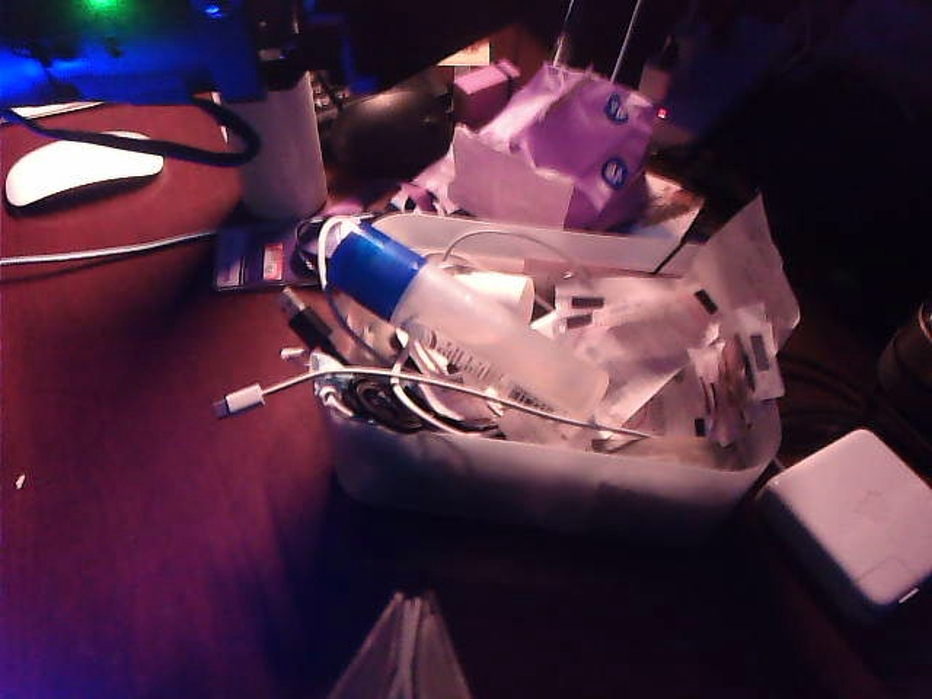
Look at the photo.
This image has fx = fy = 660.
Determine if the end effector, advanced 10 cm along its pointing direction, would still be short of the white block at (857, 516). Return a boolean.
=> true
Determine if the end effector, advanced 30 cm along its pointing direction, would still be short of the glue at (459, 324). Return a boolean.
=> false
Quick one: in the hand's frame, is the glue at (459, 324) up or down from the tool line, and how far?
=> 7.8 cm down
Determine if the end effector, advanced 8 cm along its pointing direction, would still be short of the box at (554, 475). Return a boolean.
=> true
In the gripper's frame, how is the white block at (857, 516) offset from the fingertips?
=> 20.3 cm right, then 17.3 cm down, then 19.0 cm forward
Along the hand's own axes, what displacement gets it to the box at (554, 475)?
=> 4.3 cm right, then 13.3 cm down, then 17.3 cm forward
